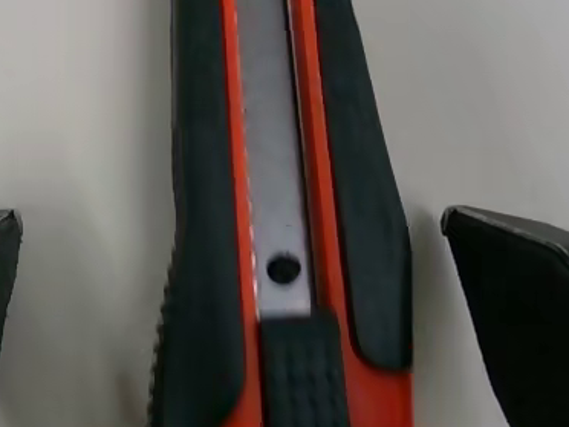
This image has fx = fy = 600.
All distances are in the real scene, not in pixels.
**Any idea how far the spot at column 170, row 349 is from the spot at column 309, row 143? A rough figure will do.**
4 cm

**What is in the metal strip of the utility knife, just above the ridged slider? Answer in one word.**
Hole

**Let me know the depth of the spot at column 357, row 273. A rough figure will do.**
8 cm

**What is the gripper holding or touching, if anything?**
The gripper doesn't appear to be holding anything, as there are gaps between its fingers and the utility knife.

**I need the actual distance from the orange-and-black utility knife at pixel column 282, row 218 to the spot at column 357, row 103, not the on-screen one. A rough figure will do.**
2 cm

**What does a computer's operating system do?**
It manages the computer's hardware and lets other programs run on it.

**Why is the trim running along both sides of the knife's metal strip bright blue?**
The trim isn't blue; it is orange-red.

